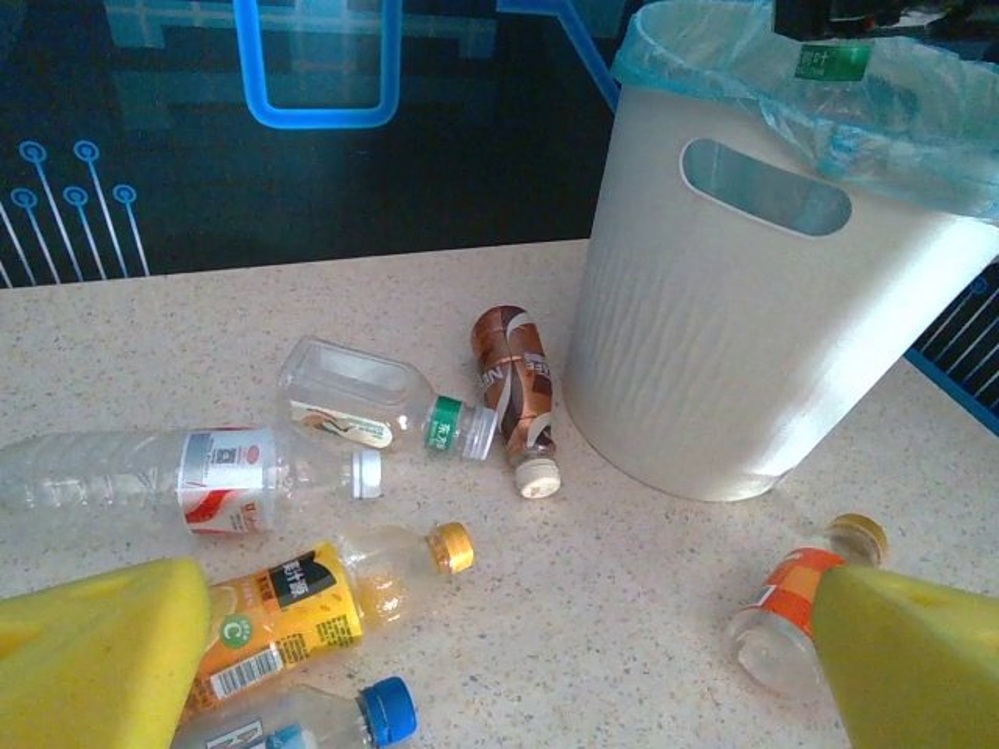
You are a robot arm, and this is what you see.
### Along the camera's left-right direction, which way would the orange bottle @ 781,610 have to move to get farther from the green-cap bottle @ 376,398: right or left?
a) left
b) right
b

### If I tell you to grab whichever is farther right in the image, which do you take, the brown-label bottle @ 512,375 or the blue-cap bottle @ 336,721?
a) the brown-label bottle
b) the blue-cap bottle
a

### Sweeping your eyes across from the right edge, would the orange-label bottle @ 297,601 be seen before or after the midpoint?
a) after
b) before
a

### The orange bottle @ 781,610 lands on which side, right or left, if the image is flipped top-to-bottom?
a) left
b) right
b

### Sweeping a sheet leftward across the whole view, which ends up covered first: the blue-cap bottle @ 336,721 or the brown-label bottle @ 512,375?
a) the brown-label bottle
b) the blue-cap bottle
a

